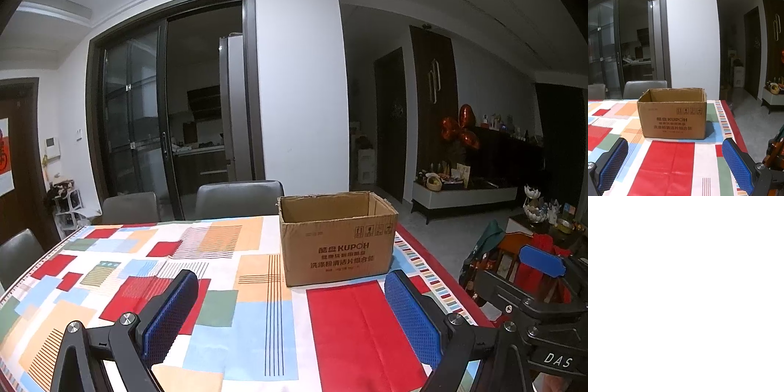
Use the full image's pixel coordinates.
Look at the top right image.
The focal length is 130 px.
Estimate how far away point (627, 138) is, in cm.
48.6
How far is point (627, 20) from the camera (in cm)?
322.2
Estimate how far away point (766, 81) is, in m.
2.07
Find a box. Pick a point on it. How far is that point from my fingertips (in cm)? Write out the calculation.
Where the fingertips would meet: at (676, 137), depth ≈ 12.9 cm
Box: at (673, 113), depth ≈ 42.3 cm
Forward = object depth - fingertip depth = 42.3 - 12.9 = 29.4 cm
Right of the fingertips ≈ -0.7 cm
Down from the fingertips ≈ 0.3 cm
Total distance = √(forward² + right² + down²) = √(29.4² + (-0.7)² + 0.3²) = 29.4 cm
